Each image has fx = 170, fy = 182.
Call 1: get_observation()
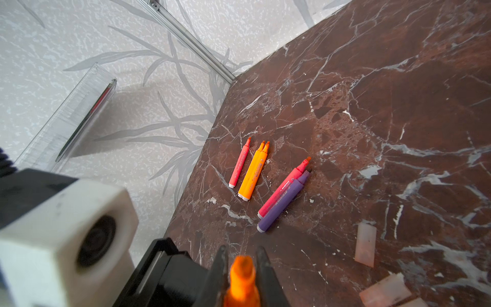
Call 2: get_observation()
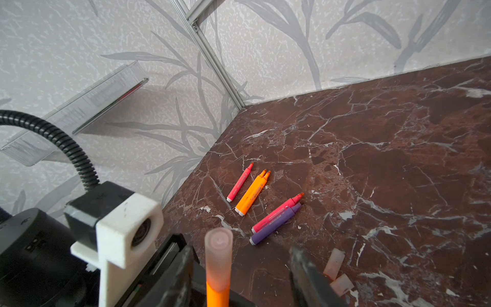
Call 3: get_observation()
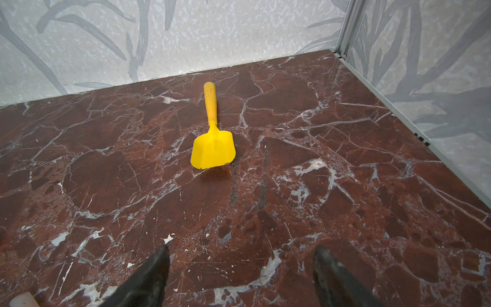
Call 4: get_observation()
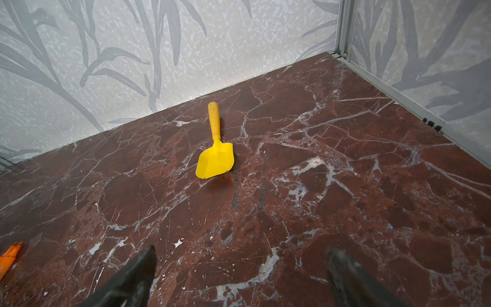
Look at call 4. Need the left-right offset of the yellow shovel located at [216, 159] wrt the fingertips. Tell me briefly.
My estimate is 39 mm left.
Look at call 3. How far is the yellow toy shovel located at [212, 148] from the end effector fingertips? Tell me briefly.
Around 211 mm to the yellow toy shovel located at [212, 148].
